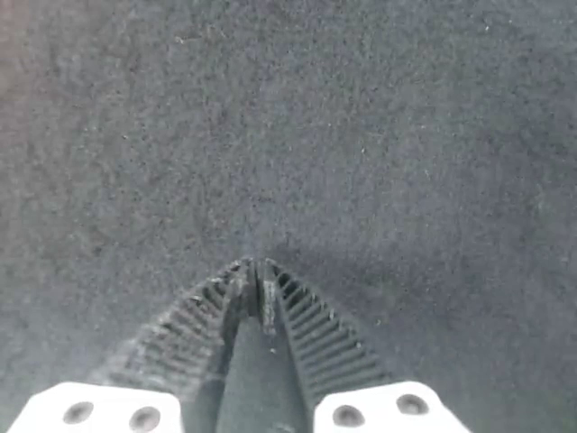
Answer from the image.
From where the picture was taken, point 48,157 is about 132 mm away.
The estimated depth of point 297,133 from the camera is 141 mm.
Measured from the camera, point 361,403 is 76 mm away.
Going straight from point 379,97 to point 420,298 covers 72 mm.
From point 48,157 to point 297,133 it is 81 mm.
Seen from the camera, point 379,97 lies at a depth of 146 mm.
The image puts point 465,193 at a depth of 148 mm.
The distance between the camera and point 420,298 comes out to 144 mm.
